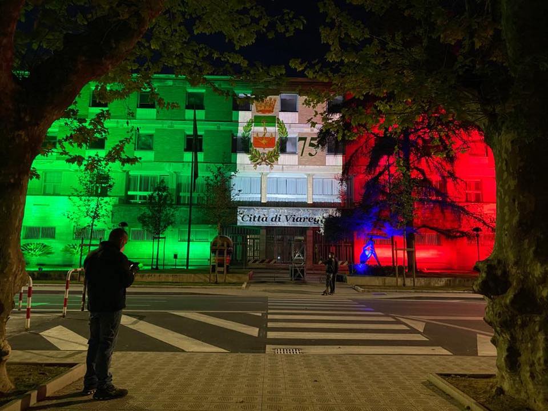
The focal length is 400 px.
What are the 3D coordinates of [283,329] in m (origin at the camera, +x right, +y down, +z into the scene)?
(0.23, 2.97, 9.72)

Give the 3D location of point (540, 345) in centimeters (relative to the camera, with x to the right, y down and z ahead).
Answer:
(285, 150, 432)

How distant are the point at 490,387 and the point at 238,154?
92.7ft

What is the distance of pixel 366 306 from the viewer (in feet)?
47.1

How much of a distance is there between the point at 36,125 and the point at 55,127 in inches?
1183

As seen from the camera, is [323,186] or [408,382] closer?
[408,382]

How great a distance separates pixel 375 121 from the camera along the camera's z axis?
6391 mm

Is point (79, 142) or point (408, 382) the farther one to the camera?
point (79, 142)

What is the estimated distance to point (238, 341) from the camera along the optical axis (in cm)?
842

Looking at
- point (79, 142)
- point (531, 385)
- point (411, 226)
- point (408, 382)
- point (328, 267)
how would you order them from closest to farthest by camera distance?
point (531, 385) < point (408, 382) < point (79, 142) < point (328, 267) < point (411, 226)

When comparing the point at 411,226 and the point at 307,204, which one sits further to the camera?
the point at 307,204

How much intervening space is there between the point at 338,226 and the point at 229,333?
18292 mm

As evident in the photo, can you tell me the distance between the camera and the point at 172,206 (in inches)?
1150

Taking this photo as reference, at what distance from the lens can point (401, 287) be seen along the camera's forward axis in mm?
21766

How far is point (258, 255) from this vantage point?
31.4 meters

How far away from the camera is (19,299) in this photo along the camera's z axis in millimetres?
11391

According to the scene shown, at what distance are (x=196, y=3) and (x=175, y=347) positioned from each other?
20.7ft

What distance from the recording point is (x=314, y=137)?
31750 millimetres

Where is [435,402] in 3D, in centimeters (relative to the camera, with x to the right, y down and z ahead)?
(192, 234, 480)

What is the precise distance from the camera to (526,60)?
4480mm

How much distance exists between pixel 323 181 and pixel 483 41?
84.3 feet

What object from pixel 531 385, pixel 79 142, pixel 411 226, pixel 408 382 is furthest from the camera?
pixel 411 226

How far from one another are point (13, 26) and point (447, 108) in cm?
537
